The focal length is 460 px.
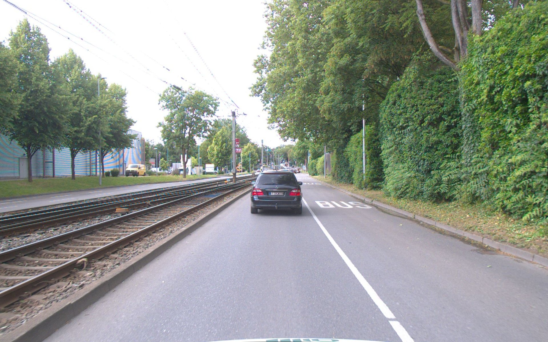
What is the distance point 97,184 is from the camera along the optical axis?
49.9m

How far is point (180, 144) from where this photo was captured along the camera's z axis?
73155 millimetres

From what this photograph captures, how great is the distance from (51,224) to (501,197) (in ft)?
37.8

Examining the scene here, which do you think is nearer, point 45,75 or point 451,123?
point 451,123

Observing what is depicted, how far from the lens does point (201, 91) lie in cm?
7694

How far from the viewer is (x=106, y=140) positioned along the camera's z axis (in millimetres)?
58377

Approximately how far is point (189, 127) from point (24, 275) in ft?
224

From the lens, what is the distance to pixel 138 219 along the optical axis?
1423 centimetres

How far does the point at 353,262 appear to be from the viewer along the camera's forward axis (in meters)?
7.66

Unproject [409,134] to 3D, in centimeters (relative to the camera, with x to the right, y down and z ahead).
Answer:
(504, -122, 1779)

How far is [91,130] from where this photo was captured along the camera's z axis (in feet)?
160

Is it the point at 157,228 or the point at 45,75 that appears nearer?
the point at 157,228

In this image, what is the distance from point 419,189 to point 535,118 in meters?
8.51

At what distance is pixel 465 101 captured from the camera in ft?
47.5

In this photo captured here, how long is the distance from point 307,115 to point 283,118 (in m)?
2.12

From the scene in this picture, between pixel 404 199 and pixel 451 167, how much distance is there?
311 centimetres

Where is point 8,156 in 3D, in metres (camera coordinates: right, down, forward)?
(-28.90, -1.17, 49.40)

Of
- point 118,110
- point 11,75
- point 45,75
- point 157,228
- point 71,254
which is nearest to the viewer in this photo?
point 71,254

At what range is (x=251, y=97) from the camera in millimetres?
43199

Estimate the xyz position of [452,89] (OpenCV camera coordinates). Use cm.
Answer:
(597, -257, 1585)

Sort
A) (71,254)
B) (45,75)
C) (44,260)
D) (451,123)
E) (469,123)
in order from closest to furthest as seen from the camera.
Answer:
(44,260), (71,254), (469,123), (451,123), (45,75)

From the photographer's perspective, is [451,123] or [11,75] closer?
[451,123]

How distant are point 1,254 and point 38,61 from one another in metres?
36.3
